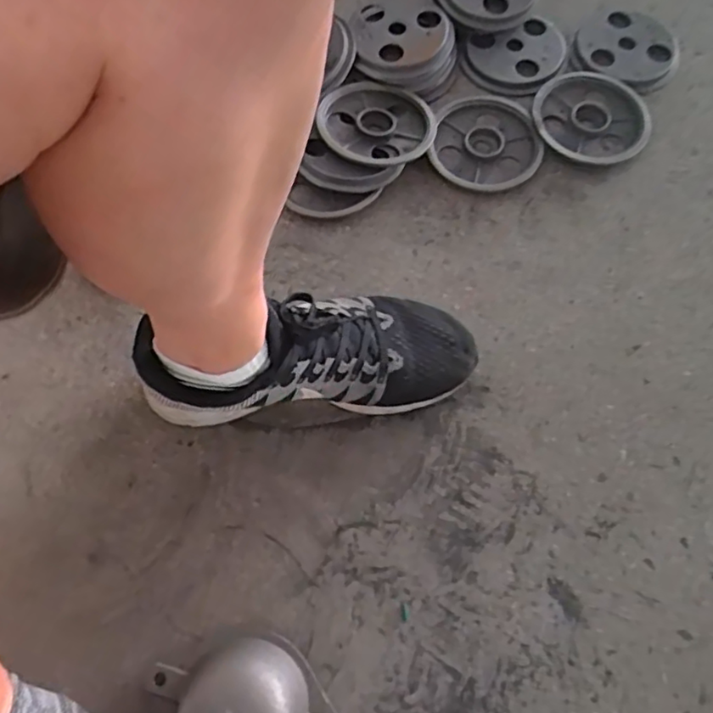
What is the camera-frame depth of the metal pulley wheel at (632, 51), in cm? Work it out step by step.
Opposite edges: (578, 28), (676, 69)
Actual span across the view ≈ 12.0 cm
Span in pixels = sqrt((676 - 578)^2 + (69 - 28)^2) = 106 px
Focal length ≈ 620 px
Distance = focal length * actual span / span in pixels = 620 * 12.0 / 106 = 70.2 cm
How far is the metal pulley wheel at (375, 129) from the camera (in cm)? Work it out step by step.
Opposite edges: (315, 124), (436, 124)
Actual span across the view ≈ 12.9 cm
Span in pixels = 436 - 315 = 121 px
Distance = focal length * actual span / span in pixels = 620 * 12.9 / 121 = 66.1 cm
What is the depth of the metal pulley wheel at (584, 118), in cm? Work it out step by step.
Opposite edges: (531, 117), (651, 117)
Actual span across the view ≈ 13.0 cm
Span in pixels = 651 - 531 = 120 px
Distance = focal length * actual span / span in pixels = 620 * 13.0 / 120 = 67.2 cm
